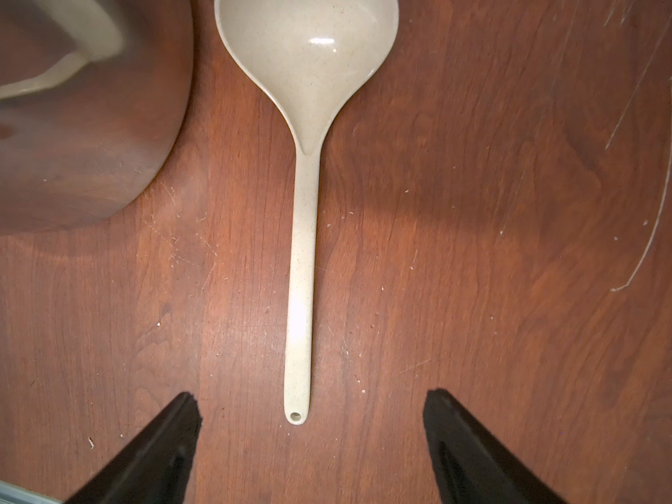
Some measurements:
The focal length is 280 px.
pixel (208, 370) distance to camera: 9in
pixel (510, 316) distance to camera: 8in
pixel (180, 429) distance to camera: 3in
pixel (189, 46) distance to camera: 7in
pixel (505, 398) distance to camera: 8in
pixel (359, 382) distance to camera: 8in
